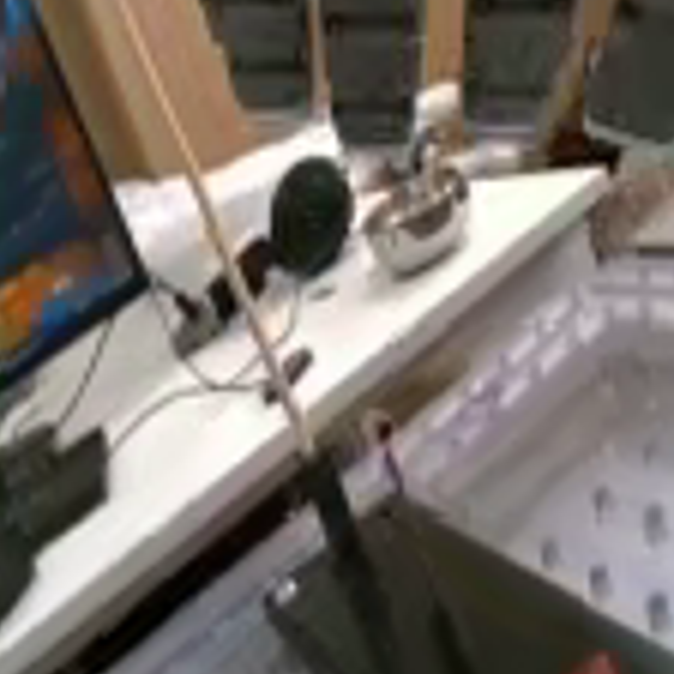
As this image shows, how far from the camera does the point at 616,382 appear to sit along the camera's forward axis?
35.0cm

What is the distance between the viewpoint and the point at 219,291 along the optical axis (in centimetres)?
102.5

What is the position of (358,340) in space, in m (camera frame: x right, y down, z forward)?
(0.018, 0.003, 0.756)

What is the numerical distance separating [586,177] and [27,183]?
1.976 ft

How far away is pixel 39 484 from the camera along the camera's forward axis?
2.750 ft

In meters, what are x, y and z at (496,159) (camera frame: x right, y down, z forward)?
(0.519, -0.433, 2.761)

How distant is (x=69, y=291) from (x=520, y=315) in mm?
506

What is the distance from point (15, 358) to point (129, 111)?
1.650 m

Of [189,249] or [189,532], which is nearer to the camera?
[189,532]

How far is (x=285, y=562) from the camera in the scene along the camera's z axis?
1.192 ft

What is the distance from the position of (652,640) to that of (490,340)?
55.8 centimetres

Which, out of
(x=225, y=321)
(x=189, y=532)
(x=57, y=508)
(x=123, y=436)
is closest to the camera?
(x=189, y=532)

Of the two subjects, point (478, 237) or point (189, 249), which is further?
point (189, 249)

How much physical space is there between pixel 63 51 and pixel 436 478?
248.2cm

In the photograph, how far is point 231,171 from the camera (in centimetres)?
111.6

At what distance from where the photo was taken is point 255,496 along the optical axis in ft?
2.297

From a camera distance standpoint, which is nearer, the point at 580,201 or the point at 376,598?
the point at 376,598

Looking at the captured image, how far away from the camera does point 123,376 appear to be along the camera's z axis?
3.518 feet

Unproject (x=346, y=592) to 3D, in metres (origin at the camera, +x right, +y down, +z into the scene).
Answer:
(0.003, 0.072, 0.303)

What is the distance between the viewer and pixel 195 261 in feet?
3.483

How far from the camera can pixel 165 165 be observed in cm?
250.5

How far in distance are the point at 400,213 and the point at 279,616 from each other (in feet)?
1.809

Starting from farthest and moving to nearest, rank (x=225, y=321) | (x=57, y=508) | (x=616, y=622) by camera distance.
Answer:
1. (x=225, y=321)
2. (x=57, y=508)
3. (x=616, y=622)
